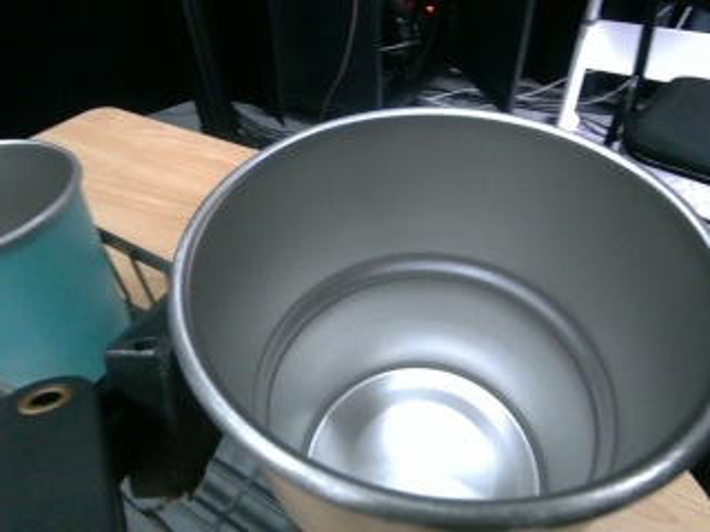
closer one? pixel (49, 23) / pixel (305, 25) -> pixel (49, 23)
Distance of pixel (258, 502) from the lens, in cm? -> 22.7 centimetres
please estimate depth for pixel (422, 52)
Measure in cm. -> 186.7 centimetres
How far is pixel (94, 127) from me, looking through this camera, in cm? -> 57.3 centimetres
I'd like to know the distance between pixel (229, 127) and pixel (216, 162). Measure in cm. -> 120.2 centimetres
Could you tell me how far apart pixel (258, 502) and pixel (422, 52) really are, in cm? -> 192.0 centimetres
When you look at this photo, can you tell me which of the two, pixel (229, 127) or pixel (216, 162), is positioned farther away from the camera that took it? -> pixel (229, 127)
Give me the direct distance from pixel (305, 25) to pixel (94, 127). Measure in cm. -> 111.9 centimetres
